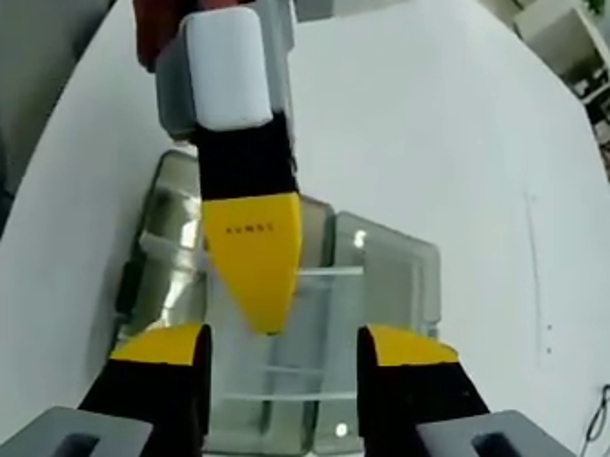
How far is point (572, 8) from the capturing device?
237.4 centimetres

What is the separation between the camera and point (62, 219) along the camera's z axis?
202 millimetres

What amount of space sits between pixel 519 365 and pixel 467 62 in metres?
0.449

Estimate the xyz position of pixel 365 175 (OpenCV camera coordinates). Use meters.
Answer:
(0.054, -0.046, 0.339)

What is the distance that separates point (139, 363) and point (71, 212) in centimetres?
16.4

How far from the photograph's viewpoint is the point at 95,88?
0.230m

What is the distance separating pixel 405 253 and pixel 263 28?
0.787 feet

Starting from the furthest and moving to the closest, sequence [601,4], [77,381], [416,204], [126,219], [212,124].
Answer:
[601,4] > [416,204] > [126,219] > [77,381] > [212,124]

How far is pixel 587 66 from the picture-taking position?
2876 millimetres

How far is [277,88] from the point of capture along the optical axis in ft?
0.316

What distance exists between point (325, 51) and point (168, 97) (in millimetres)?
294

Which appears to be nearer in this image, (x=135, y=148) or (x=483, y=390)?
(x=135, y=148)

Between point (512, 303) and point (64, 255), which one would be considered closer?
point (64, 255)

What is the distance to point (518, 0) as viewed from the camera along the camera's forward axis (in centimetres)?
334.1

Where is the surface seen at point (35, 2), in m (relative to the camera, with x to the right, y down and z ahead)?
(-0.179, -0.140, 0.175)

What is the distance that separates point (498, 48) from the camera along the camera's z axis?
646mm

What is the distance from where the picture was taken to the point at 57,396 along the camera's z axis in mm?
174
